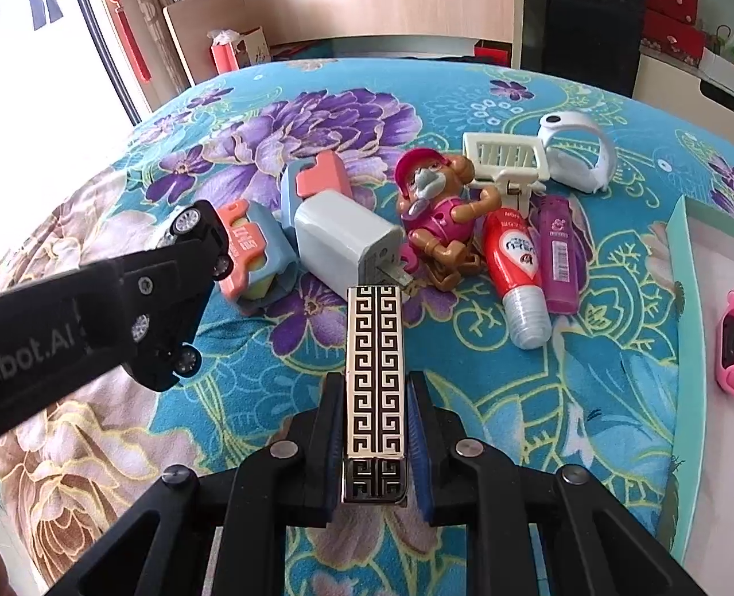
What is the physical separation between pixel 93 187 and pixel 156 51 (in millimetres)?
1264

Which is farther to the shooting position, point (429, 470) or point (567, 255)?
point (567, 255)

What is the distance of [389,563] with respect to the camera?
0.324 feet

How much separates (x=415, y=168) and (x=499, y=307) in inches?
3.35

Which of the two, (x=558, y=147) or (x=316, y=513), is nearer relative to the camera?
(x=316, y=513)

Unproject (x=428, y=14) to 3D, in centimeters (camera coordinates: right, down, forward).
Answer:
(23.2, -108.3, 100.8)

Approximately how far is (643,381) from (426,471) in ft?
0.40

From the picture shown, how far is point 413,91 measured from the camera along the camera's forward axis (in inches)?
11.37

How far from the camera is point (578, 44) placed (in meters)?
0.76

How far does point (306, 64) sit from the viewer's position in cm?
38.5

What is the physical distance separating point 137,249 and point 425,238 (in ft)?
0.67

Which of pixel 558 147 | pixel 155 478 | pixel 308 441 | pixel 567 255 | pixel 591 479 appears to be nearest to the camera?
pixel 591 479

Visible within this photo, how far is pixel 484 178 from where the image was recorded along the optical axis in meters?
0.18

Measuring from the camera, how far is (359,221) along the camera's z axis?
143 millimetres

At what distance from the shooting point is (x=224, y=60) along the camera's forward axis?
105.0 centimetres

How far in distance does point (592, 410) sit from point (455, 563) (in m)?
0.08

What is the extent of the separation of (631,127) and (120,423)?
0.44m

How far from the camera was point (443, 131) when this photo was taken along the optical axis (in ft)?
0.79

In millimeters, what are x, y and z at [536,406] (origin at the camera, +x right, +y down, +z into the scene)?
(68, 44, 126)

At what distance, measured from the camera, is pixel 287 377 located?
0.479ft

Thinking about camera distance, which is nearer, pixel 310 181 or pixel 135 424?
pixel 135 424

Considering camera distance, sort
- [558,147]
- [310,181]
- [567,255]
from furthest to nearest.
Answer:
[558,147]
[310,181]
[567,255]

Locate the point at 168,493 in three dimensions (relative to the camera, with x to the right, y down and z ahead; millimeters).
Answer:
(-44, 44, 60)
